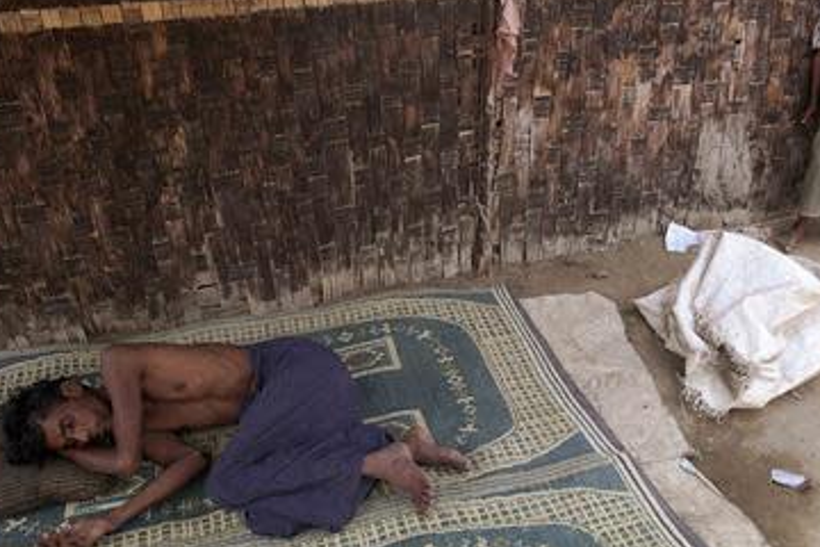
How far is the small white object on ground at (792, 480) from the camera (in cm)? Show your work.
Edges: (769, 474), (809, 485)
Real span: about 15.1 cm
Span in pixels = sqrt((809 - 769)^2 + (485 - 474)^2) = 41 px
Focal length: about 760 px
Distance from the camera = focal length * real span / span in pixels = 760 * 15.1 / 41 = 279.9 cm
